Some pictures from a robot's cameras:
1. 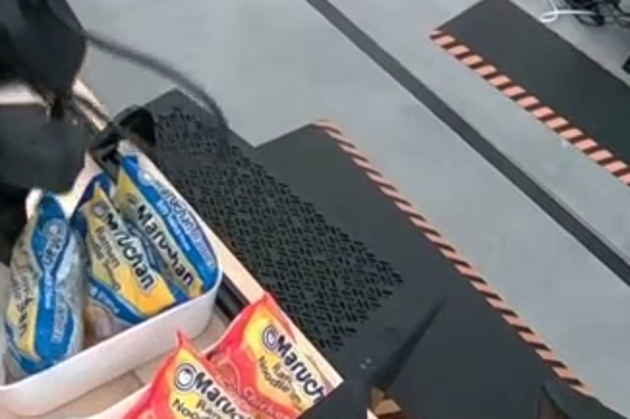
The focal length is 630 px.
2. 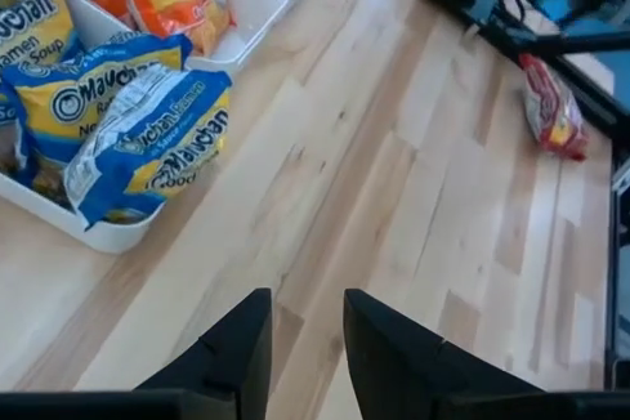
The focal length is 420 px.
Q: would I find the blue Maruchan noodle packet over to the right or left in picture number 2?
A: left
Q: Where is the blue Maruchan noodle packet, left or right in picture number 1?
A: left
